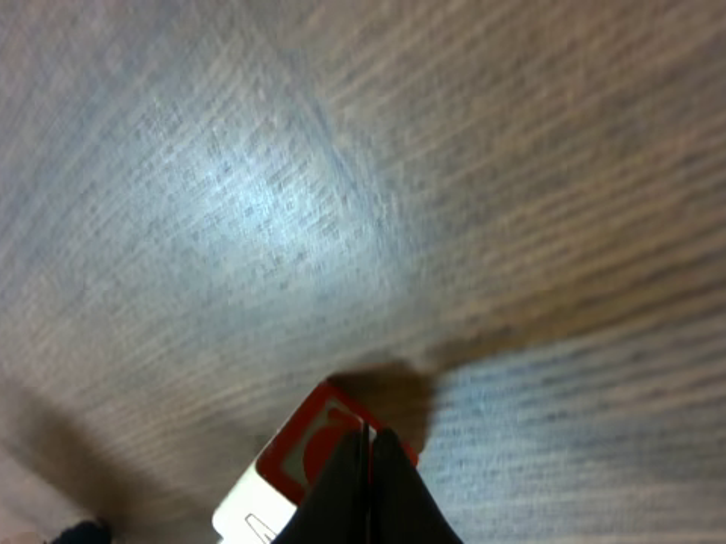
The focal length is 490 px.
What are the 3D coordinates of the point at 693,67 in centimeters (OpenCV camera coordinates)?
(4.3, -2.7, 6.2)

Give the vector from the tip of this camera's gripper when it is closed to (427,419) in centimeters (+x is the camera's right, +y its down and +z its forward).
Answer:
(1.3, -0.2, 1.3)

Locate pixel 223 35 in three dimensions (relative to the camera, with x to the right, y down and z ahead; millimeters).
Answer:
(-26, -43, 89)

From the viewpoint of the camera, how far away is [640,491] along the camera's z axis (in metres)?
0.093

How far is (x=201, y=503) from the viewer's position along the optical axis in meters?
0.170

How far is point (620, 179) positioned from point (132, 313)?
12.6cm

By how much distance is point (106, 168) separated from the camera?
118mm

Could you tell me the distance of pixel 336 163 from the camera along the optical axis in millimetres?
91

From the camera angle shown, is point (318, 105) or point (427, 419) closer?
point (318, 105)

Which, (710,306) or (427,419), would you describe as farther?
(427,419)

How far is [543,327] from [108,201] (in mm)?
106

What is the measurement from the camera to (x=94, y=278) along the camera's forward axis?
0.140 metres

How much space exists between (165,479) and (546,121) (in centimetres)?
17.1

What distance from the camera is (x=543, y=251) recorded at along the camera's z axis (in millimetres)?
81

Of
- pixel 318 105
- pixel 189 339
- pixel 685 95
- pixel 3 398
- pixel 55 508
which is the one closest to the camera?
pixel 685 95

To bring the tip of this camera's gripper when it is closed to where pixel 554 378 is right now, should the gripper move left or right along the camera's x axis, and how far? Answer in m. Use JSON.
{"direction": "right", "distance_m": 0.034}

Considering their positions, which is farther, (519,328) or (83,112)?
(83,112)

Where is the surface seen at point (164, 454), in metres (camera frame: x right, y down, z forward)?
(-0.067, 0.062, 0.167)

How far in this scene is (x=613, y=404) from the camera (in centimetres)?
8.7

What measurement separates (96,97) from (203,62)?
0.033m

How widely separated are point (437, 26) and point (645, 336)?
59 millimetres

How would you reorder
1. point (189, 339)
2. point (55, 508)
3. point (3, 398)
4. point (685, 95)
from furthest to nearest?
point (55, 508) > point (3, 398) > point (189, 339) > point (685, 95)

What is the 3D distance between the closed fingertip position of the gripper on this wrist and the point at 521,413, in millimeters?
31

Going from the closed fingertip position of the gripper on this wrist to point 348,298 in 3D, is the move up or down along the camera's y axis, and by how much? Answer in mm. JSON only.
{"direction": "up", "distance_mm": 29}

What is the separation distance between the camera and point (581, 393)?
8.9 centimetres

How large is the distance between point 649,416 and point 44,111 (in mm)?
147

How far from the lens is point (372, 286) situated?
99 mm
